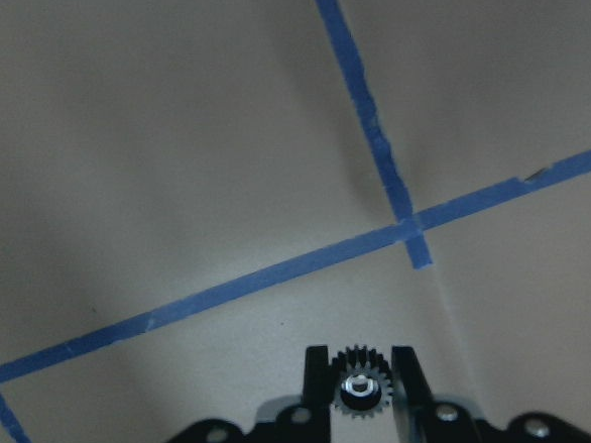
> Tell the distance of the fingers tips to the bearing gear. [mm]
The separation between the fingertips and the bearing gear measures 3 millimeters.
